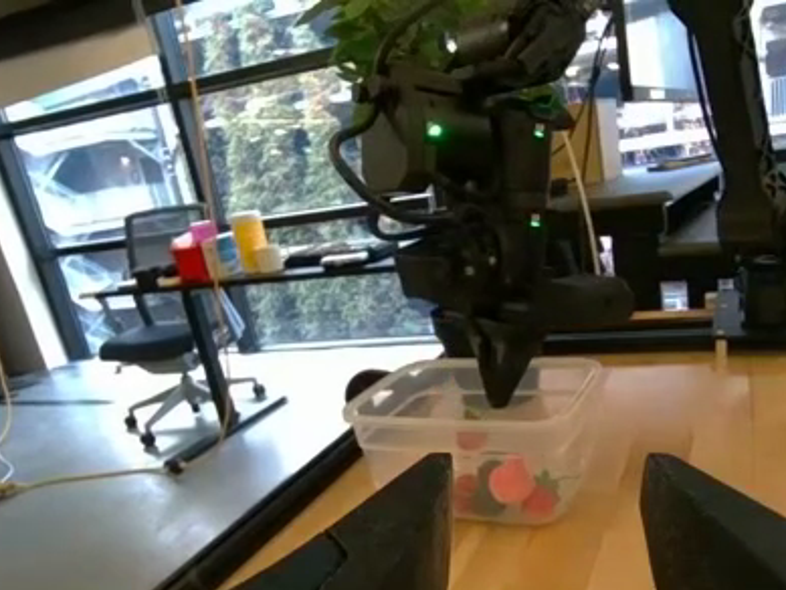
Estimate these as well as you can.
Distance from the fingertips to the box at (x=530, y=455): 31.5 centimetres.
